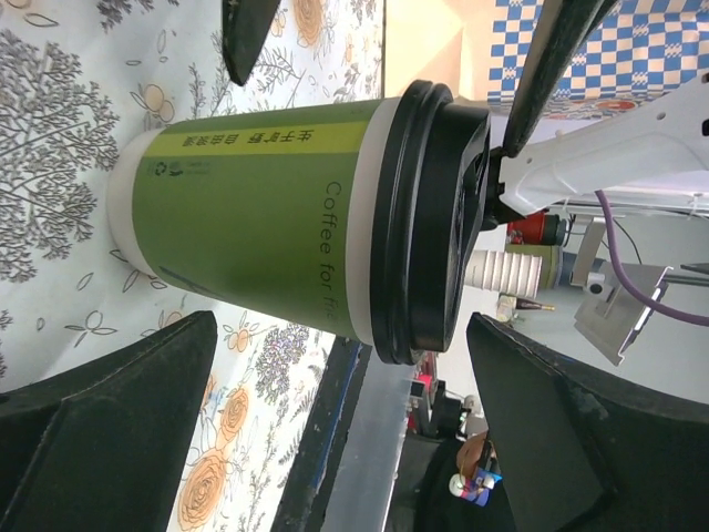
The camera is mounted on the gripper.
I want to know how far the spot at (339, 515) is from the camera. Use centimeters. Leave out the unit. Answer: 49.2
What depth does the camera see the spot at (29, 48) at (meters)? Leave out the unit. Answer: 0.122
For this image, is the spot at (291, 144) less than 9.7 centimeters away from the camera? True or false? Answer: false
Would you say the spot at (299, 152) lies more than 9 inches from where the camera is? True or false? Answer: false
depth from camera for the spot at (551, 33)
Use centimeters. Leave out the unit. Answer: 11.1
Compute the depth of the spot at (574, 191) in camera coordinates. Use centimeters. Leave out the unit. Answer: 42.8
